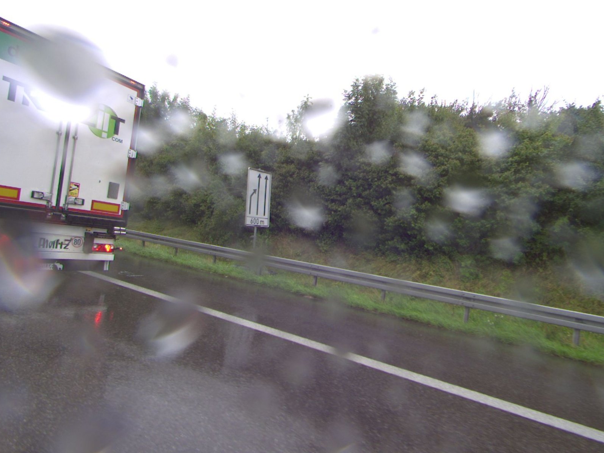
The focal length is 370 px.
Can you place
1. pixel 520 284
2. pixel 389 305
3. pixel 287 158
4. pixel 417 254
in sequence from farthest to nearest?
pixel 287 158, pixel 417 254, pixel 520 284, pixel 389 305

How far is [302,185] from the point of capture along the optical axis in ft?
52.3

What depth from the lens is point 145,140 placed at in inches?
307

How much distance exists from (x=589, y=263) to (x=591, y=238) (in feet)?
3.78

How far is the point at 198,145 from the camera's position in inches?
724

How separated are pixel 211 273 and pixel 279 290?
270cm

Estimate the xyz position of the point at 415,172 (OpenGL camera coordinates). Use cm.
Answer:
(377, 174, -1225)

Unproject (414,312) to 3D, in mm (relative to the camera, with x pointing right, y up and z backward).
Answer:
(2580, -1889, -8344)

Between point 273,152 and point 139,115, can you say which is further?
point 273,152

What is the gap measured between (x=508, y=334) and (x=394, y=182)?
6.83 meters

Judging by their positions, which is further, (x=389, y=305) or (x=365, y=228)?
(x=365, y=228)

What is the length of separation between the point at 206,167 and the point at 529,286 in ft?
48.0

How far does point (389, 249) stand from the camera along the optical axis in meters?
13.5

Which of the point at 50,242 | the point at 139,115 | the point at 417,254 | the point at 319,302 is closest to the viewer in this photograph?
the point at 50,242

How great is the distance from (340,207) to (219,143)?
27.5 feet

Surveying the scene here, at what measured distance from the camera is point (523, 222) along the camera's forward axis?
11196 mm

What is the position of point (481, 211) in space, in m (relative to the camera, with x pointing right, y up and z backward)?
(5.71, 0.44, -11.56)

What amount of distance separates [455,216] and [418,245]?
5.12ft

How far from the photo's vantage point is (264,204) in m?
14.1

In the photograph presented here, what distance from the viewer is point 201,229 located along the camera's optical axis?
18.2 meters

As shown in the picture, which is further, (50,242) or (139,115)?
(139,115)

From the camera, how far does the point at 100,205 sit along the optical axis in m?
7.35

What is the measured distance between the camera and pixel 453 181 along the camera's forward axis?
11992 mm
